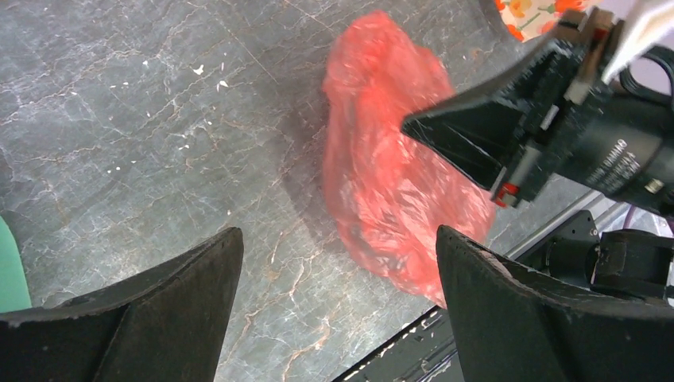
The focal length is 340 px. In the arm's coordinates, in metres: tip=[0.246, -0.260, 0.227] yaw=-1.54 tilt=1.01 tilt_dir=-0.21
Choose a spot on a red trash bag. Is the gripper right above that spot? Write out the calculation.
Red trash bag: pixel (399, 192)
Where the gripper would land: (264, 228)
Error right in the image ≈ 0.101 m
Error up in the image ≈ 0.031 m
Image right, in the arm's axes = (cos(yaw), sin(yaw)) = (cos(-1.54), sin(-1.54)) = (0.031, -1.000)
Image up, in the arm's axes = (-sin(yaw), cos(yaw)) = (1.000, 0.031)
Move = error right × image right + error up × image up = 0.101 × (0.031, -1.000) + 0.031 × (1.000, 0.031) = (0.034, -0.100) m
Target = tip + move = (0.246, -0.260) + (0.034, -0.100) = (0.280, -0.360) m
Length of the move = √(0.034² + (-0.100)²) = 0.106 m
Lined up (within 0.02 m)? 0.106 ≥ 0.02, so no
